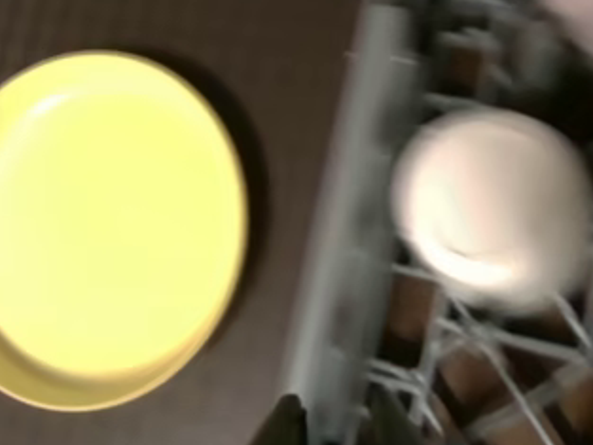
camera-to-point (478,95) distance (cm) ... 28.8
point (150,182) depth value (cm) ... 33.6
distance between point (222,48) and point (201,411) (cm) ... 19.3
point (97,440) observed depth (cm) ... 32.8
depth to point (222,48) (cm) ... 33.7
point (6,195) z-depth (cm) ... 35.8
